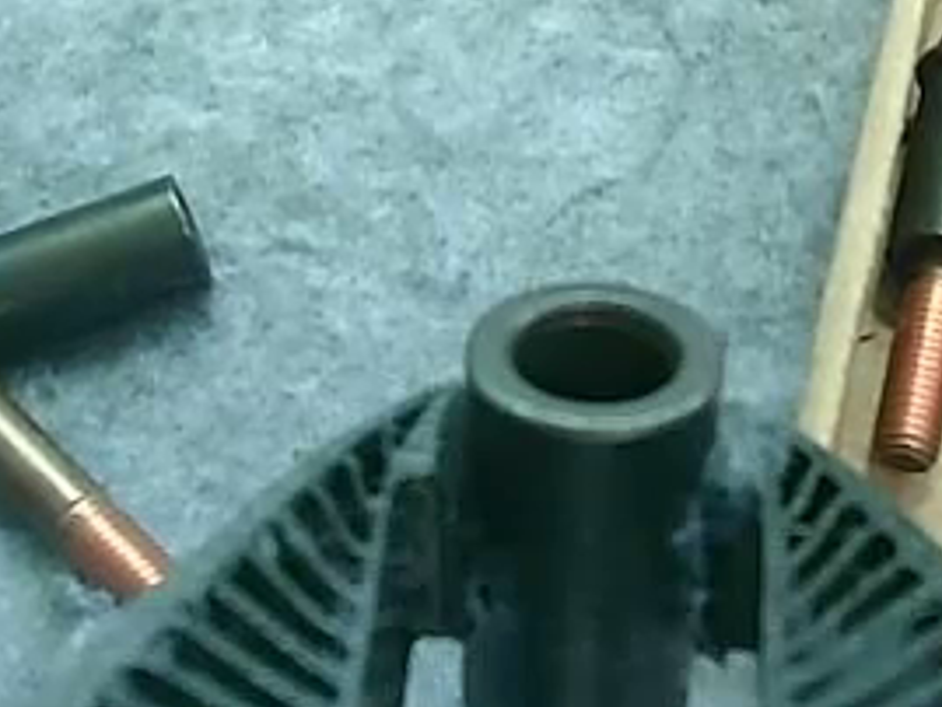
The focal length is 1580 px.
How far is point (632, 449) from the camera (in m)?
0.108
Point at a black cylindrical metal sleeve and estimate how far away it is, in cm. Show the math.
Pixel: (548, 572)
Opposite edges: (463, 523), (700, 545)
Span in pixels = √((700 - 463)² + (545 - 523)²) = 238 px
Real span ≈ 1.7 cm
Depth = focal length · real span / span in pixels = 1580 · 1.7 / 238 = 11.3 cm
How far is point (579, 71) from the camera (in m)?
0.270
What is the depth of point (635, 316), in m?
0.119
